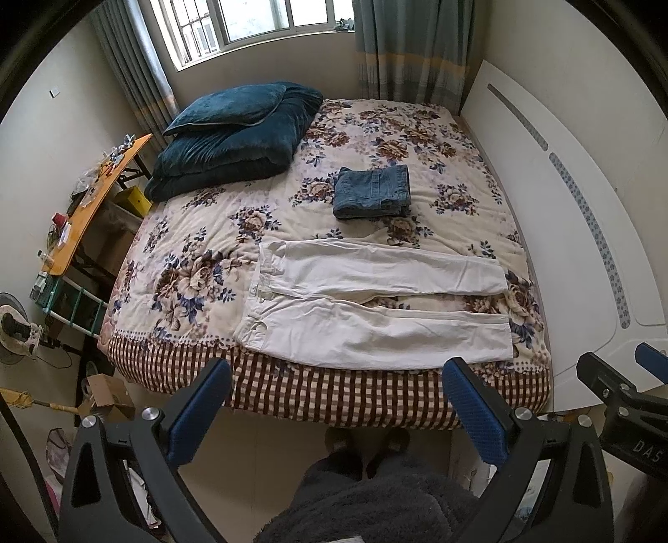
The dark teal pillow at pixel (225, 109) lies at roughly 91.0 centimetres from the camera.
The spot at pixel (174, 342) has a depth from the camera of 68.6 centimetres.
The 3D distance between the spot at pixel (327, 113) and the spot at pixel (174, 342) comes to 134.2 centimetres.
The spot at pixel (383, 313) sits 70.6 centimetres from the camera.
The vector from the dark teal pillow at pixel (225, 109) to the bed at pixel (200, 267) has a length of 75.4 centimetres.
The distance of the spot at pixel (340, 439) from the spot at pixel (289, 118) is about 142.0 centimetres.
